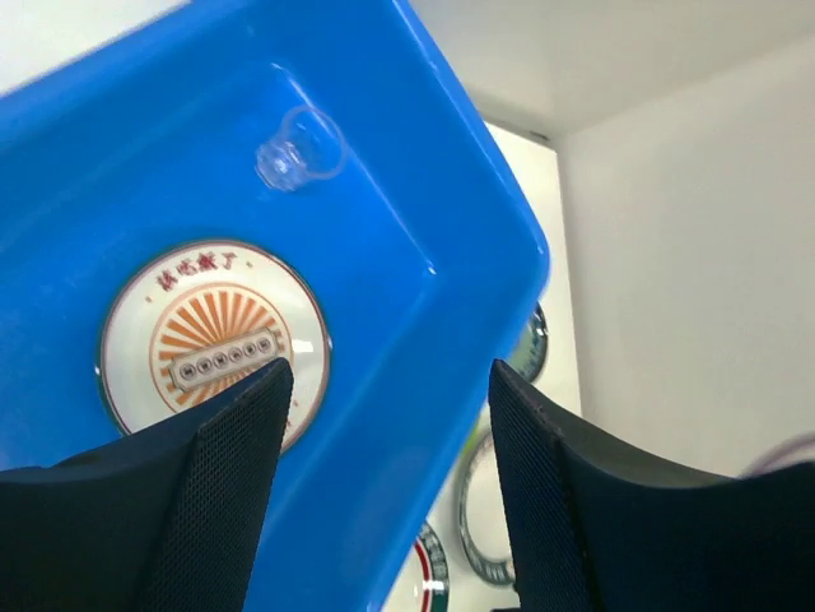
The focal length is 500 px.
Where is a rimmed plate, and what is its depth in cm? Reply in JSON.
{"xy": [213, 309], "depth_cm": 42.5}
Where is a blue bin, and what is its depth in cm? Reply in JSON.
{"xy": [420, 254], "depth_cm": 59.8}
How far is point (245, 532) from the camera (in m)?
0.109
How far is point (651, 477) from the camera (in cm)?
6.5
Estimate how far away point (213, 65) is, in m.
0.417
